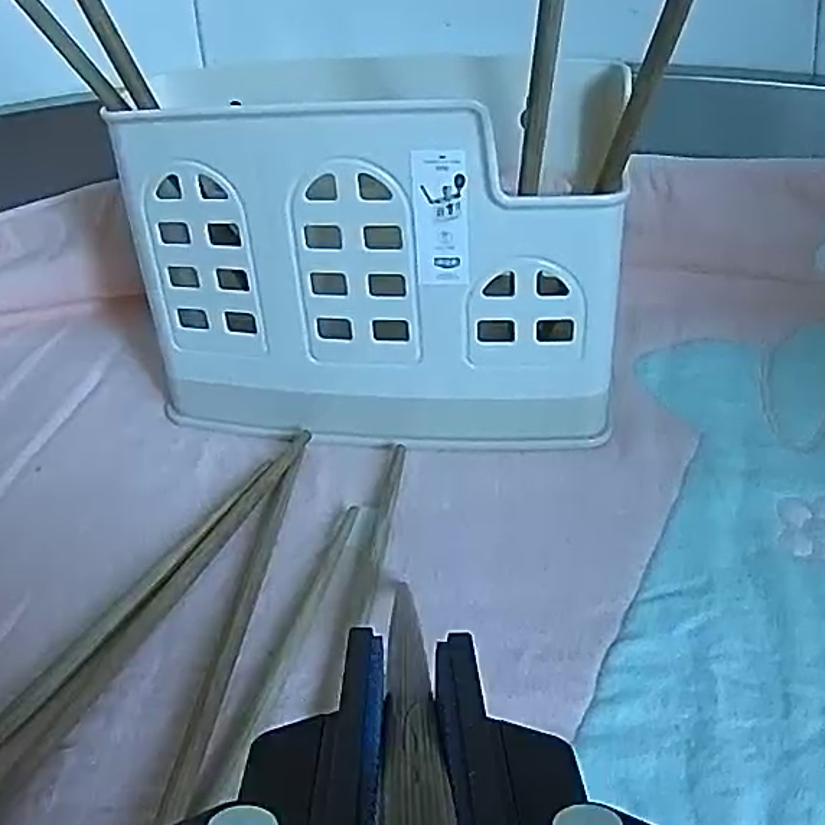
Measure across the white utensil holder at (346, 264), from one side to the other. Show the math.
Real size ~ 15.6 cm
Edge pixels: (362, 440), (366, 59)
Size in the image = sqrt((366 - 362)**2 + (440 - 59)**2) = 381 px
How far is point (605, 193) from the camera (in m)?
0.293
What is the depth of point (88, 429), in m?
0.384
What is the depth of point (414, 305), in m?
0.325
